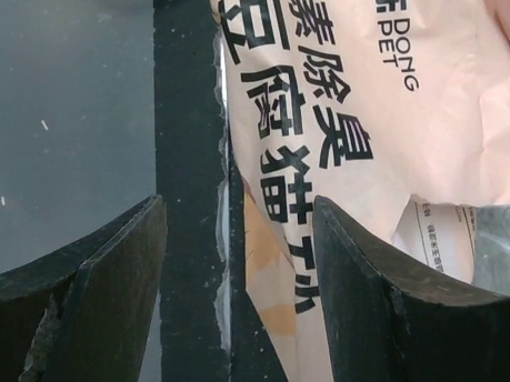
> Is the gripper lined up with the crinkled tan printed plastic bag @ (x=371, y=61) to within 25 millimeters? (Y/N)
N
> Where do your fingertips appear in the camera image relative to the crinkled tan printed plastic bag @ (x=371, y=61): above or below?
below
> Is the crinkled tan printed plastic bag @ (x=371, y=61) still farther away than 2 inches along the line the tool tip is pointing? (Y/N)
Y
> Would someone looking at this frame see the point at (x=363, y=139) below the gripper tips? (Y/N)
N
